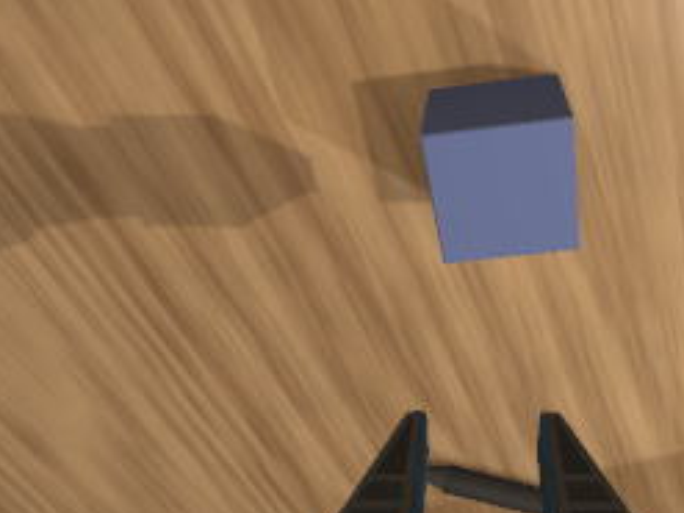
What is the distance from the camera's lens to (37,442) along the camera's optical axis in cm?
36.5

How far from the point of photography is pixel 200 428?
1.119 ft

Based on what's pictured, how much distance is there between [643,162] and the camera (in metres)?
0.23

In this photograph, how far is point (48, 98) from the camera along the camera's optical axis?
26.0 cm

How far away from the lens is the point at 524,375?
28.9cm

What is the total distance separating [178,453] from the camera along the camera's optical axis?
354mm

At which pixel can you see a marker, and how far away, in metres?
(486, 489), 0.316 metres

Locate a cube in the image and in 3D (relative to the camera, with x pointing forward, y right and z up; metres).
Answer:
[502, 167], at (0.191, 0.049, 0.027)

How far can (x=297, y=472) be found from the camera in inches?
13.72

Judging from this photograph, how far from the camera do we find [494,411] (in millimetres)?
304
